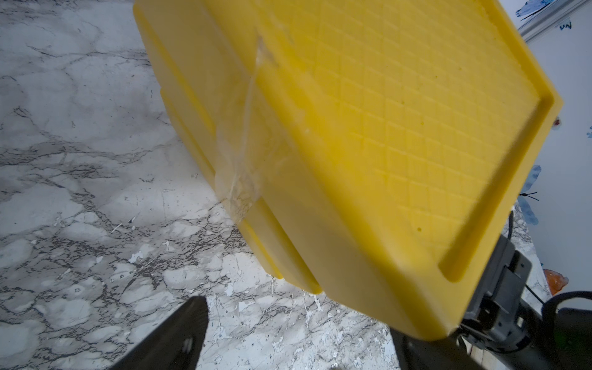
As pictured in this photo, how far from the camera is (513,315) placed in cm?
15.9

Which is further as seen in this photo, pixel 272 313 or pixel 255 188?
pixel 272 313

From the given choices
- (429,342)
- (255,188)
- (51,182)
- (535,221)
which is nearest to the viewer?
(429,342)

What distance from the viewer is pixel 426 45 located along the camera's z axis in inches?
3.97

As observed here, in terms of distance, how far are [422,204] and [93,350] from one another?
0.954 ft

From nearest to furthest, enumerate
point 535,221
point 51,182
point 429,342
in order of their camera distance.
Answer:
point 429,342, point 51,182, point 535,221

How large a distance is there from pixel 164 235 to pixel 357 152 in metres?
0.24

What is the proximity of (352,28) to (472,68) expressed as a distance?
7.9cm

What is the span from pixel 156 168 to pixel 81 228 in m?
0.08

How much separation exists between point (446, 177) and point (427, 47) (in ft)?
0.20

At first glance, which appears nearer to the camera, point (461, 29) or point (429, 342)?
point (429, 342)

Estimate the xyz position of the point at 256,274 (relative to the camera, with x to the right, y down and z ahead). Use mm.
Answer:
(-48, 102, 256)

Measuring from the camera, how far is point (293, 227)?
0.10 metres

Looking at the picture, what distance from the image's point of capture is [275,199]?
10.3 cm

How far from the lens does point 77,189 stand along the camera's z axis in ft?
0.70

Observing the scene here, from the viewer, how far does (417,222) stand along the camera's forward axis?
0.235ft

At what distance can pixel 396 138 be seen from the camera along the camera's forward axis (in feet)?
0.26

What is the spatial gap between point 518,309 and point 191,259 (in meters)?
0.30

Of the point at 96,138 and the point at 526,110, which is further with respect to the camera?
the point at 96,138

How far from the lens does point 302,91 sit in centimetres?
6.3

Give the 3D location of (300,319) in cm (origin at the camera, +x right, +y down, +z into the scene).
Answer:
(0.6, 15.8, 26.3)

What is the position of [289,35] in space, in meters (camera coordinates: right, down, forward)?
(-0.002, -0.044, 0.068)

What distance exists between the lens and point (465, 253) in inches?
2.98
